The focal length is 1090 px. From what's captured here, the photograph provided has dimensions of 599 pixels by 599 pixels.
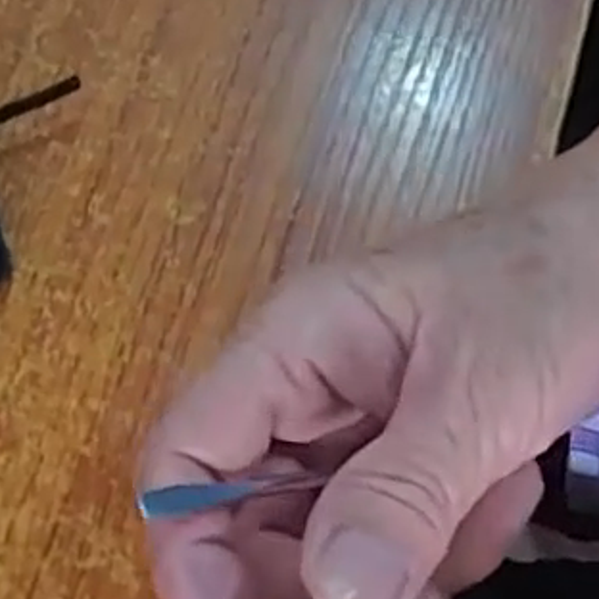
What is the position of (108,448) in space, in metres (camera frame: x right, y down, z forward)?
(-0.050, 0.039, 0.284)

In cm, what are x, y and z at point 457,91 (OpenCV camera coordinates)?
(4.6, -6.2, 33.0)

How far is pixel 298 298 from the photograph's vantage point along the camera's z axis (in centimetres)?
22.3

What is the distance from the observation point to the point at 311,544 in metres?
0.190

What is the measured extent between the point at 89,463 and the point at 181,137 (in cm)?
10.0

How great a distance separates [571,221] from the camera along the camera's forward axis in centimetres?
22.5

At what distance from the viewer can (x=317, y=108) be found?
12.82 inches

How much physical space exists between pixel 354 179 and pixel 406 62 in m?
0.043

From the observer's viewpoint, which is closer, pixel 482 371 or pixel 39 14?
pixel 482 371

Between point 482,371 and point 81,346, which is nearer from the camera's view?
point 482,371

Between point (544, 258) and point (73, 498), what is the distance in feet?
0.441

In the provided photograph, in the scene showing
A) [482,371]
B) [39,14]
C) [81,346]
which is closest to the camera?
[482,371]

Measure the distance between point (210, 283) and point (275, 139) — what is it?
0.163 ft

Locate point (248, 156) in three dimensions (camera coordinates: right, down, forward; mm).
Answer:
(-15, -42, 317)

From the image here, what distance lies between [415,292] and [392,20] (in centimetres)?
14.6

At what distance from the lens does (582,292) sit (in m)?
0.215

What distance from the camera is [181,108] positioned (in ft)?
1.052

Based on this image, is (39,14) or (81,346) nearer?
(81,346)

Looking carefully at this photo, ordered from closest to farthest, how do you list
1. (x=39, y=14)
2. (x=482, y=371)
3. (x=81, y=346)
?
(x=482, y=371), (x=81, y=346), (x=39, y=14)

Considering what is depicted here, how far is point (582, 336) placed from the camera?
0.212 metres

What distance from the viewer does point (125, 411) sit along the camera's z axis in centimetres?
28.7

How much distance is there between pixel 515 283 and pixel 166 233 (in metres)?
0.121

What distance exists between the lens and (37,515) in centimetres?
27.7
